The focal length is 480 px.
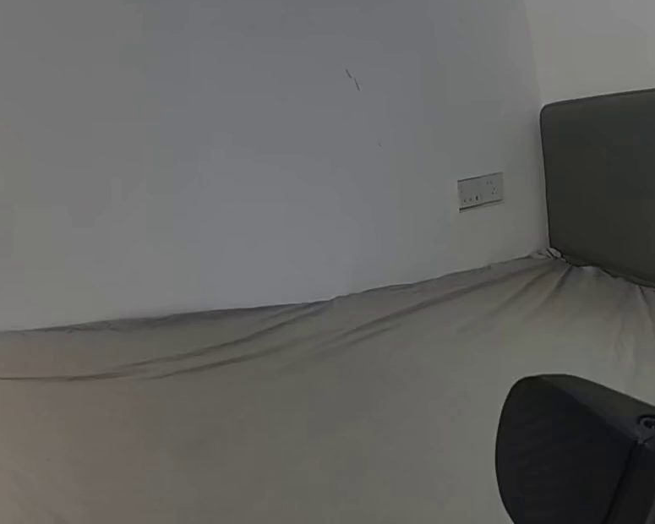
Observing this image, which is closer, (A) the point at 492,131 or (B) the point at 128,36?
(B) the point at 128,36

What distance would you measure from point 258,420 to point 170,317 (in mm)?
621

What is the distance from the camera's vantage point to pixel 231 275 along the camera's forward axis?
1409 millimetres

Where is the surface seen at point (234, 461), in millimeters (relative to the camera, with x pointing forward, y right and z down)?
(754, -137, 335)

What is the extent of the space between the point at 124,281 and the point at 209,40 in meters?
0.76

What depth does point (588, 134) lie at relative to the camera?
128.7 cm

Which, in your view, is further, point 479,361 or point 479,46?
point 479,46

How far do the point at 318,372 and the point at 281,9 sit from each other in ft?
3.29

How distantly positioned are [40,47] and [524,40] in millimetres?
1587

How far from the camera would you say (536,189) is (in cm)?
159.7

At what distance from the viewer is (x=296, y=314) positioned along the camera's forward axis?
137.7 cm

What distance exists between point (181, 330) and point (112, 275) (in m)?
0.27

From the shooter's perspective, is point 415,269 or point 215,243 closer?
point 215,243

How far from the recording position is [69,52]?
1.14 m

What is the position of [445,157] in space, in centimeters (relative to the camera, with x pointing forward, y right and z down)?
(148.8, 38.3, -31.6)

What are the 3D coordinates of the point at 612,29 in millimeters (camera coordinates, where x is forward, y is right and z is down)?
(1128, 850, -591)

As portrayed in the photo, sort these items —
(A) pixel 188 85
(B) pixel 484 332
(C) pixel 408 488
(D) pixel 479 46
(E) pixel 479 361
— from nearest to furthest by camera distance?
(C) pixel 408 488 < (E) pixel 479 361 < (B) pixel 484 332 < (A) pixel 188 85 < (D) pixel 479 46

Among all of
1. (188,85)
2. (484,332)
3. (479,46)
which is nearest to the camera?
(484,332)

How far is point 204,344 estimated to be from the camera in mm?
1211

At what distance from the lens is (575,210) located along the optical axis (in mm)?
1426

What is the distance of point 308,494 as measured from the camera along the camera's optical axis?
0.67m

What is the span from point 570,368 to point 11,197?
4.908 feet

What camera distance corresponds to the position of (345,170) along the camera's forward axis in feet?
4.65
